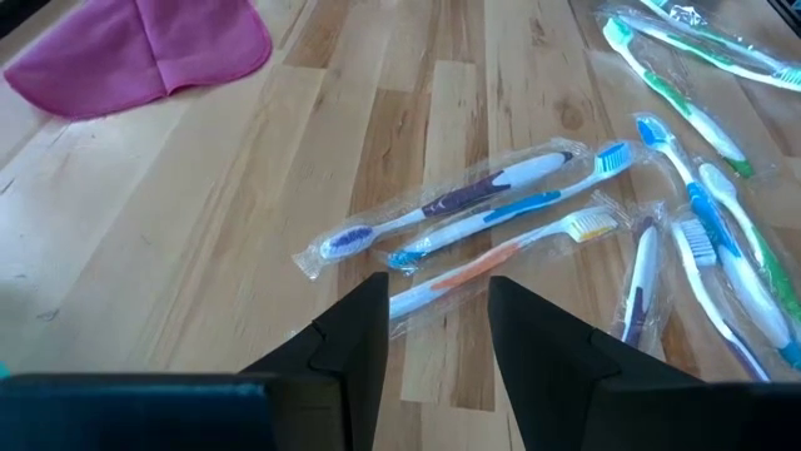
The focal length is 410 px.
If the blue-and-white toothbrush at pixel (755,298) were picked up and set down at the magenta cloth at pixel (132,49), it would have traveled across the image to the left.
Along the image's vertical axis, the blue-and-white toothbrush at pixel (755,298) is displaced from the magenta cloth at pixel (132,49) in this direction: down.
The depth of the blue-and-white toothbrush at pixel (755,298) relative to the magenta cloth at pixel (132,49), from the camera's perspective: closer.
